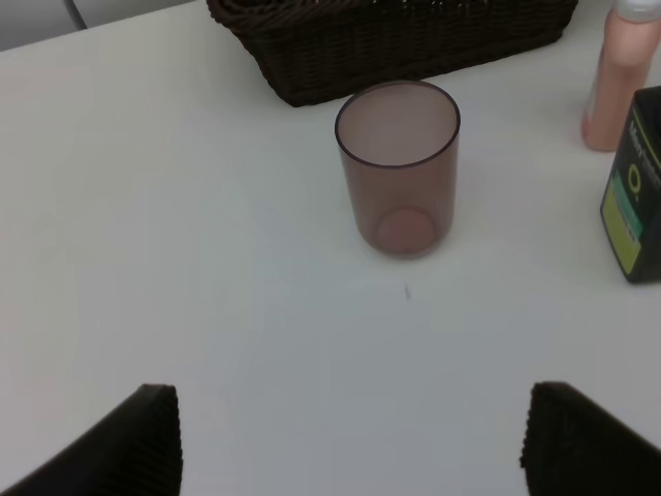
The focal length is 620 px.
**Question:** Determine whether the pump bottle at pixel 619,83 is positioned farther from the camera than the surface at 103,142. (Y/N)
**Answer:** N

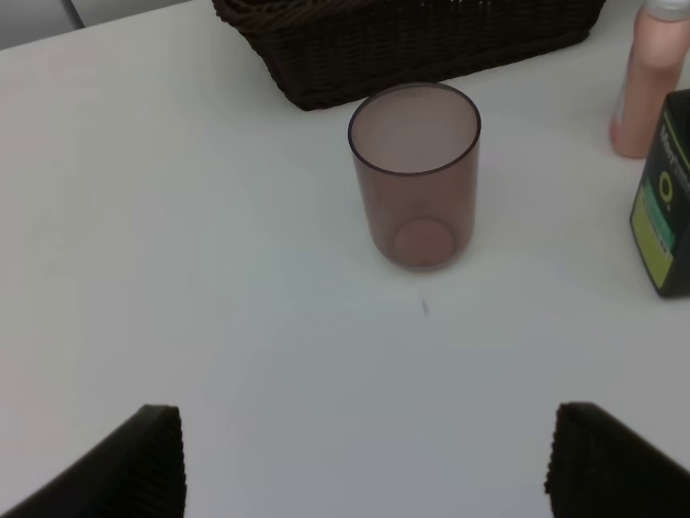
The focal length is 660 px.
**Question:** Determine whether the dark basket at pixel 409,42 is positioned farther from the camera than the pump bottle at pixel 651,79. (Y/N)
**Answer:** Y

